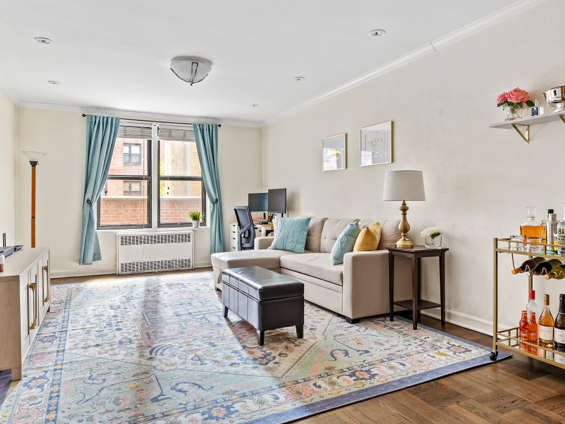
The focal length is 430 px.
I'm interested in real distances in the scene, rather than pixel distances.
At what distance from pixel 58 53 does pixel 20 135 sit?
2.49 meters

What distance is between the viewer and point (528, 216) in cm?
296

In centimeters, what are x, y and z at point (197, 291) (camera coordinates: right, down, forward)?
(-101, 94, 526)

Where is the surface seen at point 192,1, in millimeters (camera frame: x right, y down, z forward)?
(-637, -1494, 3031)

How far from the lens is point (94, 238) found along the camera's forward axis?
6354mm

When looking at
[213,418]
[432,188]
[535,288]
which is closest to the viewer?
[213,418]

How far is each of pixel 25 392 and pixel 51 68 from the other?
3375 millimetres

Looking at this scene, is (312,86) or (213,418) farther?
(312,86)

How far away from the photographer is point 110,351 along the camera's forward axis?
320cm

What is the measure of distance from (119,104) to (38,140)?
4.04 ft

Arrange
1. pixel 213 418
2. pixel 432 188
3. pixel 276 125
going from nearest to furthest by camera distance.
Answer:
pixel 213 418 → pixel 432 188 → pixel 276 125

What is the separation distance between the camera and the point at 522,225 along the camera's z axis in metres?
3.09

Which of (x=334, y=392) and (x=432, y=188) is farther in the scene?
(x=432, y=188)

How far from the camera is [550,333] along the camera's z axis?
8.89 ft

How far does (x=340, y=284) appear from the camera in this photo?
395cm

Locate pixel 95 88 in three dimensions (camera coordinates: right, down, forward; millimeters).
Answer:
(-2312, -1531, 5333)

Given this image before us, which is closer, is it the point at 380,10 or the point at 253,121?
the point at 380,10

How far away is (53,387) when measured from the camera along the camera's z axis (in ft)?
8.54

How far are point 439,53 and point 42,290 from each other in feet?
13.5

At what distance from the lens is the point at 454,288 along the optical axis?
3.81m

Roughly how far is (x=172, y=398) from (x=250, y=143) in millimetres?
5558

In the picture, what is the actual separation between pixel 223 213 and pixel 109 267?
6.41ft

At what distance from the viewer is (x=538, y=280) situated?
3087 mm
